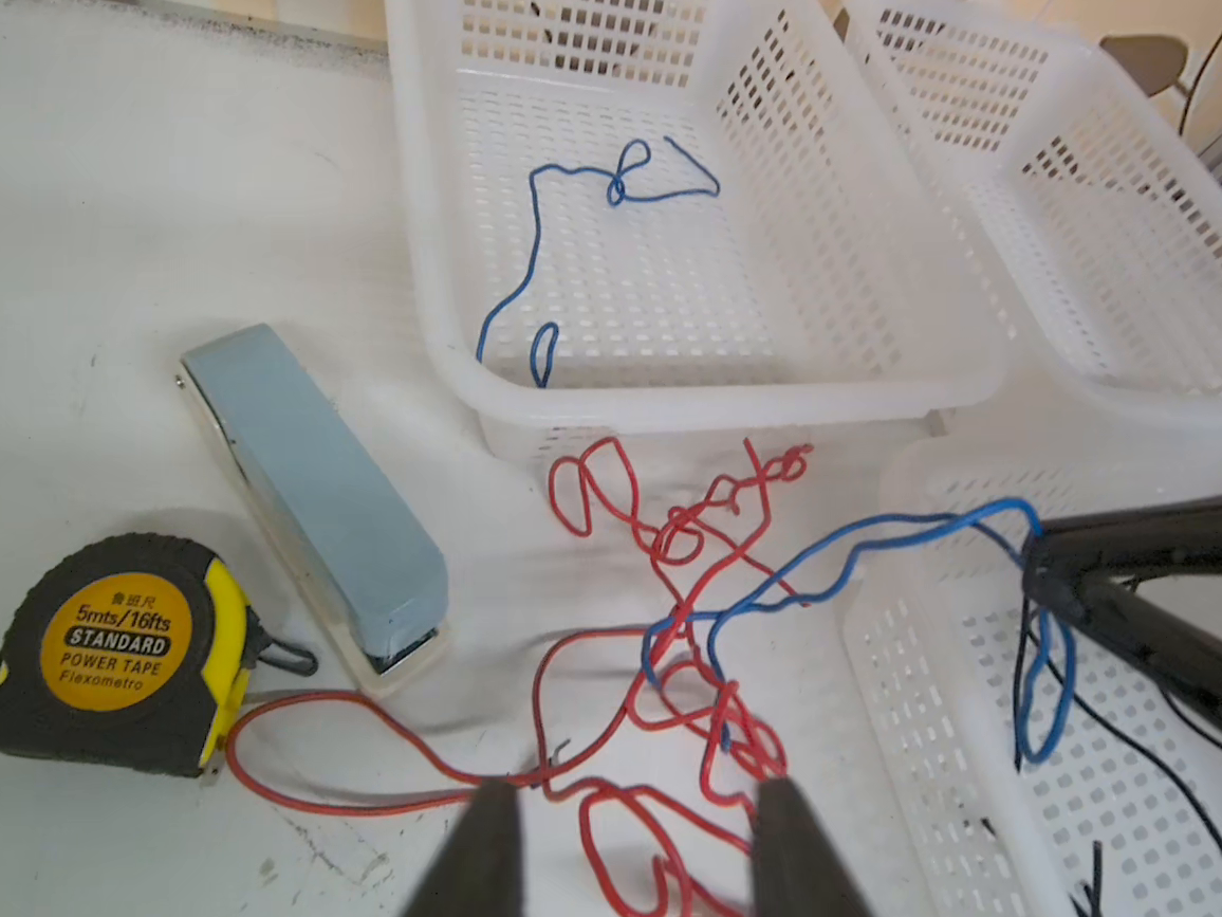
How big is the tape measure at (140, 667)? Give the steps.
Real span ≈ 7.4 cm
Endpoints: (17, 609), (237, 712)
Apparent span = sqrt((237 - 17)^2 + (712 - 609)^2) = 243 px
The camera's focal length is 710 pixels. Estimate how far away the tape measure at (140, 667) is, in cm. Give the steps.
Depth = focal length * real span / apparent span = 710 * 7.4 / 243 = 21.6 cm
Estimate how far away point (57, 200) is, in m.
0.342
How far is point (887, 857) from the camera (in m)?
0.301
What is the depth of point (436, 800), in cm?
26.1
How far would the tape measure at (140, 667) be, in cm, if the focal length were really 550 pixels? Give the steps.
Depth = focal length * real span / apparent span = 550 * 7.4 / 243 = 16.7 cm
